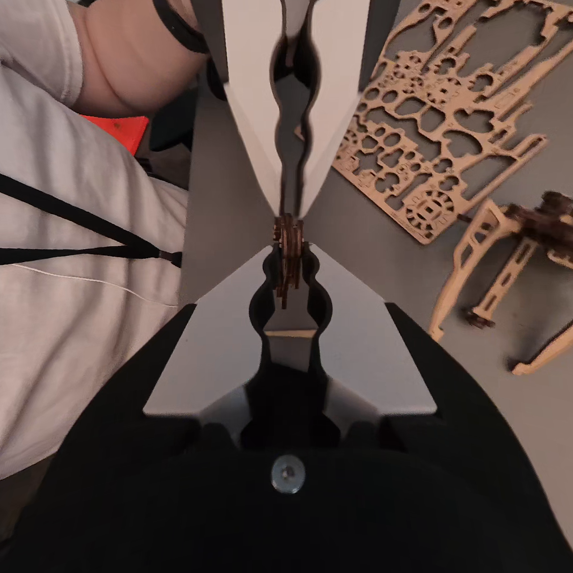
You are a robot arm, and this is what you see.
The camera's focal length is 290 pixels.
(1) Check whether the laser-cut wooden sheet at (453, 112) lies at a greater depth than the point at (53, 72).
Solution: no
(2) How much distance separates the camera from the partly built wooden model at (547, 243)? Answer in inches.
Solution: 5.1 inches
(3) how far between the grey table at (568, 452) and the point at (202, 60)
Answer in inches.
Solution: 15.5 inches
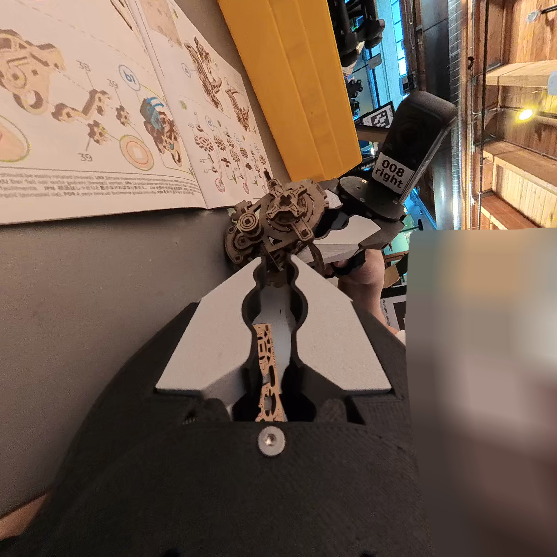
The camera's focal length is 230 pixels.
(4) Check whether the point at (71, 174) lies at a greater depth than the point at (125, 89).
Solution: no
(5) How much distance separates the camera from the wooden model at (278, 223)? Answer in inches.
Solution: 5.7 inches
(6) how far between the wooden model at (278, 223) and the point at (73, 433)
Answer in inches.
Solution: 5.0 inches
